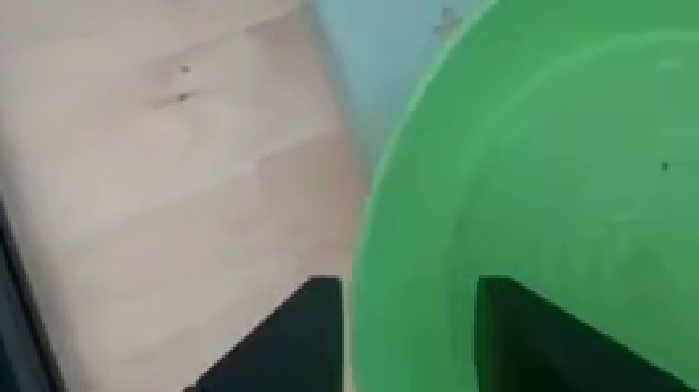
[INFO] the point at (562, 377) or the point at (223, 319) in front: the point at (562, 377)
[INFO] the point at (160, 234) distance from lens: 12 in
[INFO] farther from viewpoint the point at (133, 19) vs the point at (650, 374): the point at (133, 19)
[INFO] the point at (62, 139) depth: 12 in
[INFO] the point at (107, 14) distance to camera: 12 in
[INFO] measured distance the point at (62, 139) to the point at (160, 234): 2 in
[INFO] 3D dist the point at (650, 374) to the point at (223, 319): 9 in
